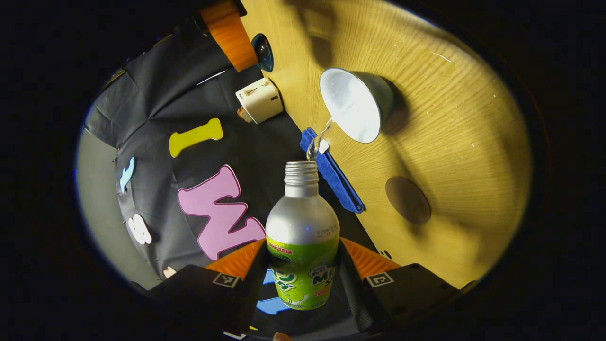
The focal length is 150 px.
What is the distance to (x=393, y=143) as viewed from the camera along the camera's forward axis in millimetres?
169

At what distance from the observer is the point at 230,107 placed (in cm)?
66.1

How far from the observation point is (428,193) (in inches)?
5.69

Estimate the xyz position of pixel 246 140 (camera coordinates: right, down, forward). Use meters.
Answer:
(-0.240, -0.162, 0.622)

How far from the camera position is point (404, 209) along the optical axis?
221mm

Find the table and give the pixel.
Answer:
[464, 142]

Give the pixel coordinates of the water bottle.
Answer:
[302, 237]

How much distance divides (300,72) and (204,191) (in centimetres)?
56.8

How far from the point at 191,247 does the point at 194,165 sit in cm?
41.3

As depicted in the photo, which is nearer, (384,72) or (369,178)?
(384,72)

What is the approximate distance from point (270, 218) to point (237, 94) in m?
0.642

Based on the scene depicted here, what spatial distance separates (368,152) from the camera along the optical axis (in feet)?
0.810

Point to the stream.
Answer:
(319,139)

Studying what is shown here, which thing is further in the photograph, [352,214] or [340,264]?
[352,214]

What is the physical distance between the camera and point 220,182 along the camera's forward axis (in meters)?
0.535

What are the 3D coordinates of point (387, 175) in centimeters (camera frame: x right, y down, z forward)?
(14.4, 0.5, 22.7)

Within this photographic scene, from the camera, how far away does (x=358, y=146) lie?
0.272m

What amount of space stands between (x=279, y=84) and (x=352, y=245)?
0.595m

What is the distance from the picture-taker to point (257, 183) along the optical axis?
1.835ft
